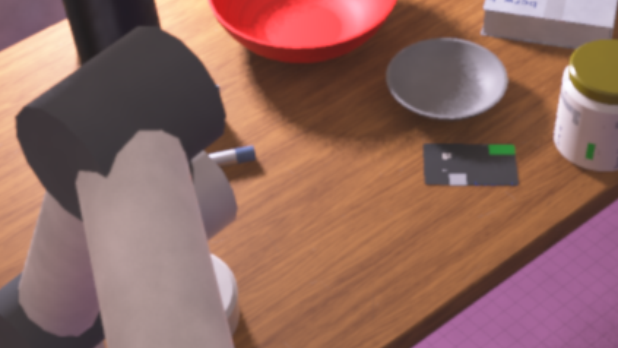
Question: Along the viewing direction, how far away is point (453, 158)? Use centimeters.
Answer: I'd estimate 121.0 centimetres.

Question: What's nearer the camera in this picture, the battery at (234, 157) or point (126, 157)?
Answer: Looks like point (126, 157).

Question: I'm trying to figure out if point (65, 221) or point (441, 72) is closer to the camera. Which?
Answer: Point (65, 221) is closer.

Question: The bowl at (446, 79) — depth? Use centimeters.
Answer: Close to 128.3 centimetres.

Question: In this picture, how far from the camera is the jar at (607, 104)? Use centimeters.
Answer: 113.4 centimetres or so.

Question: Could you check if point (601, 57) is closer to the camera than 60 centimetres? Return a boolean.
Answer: False

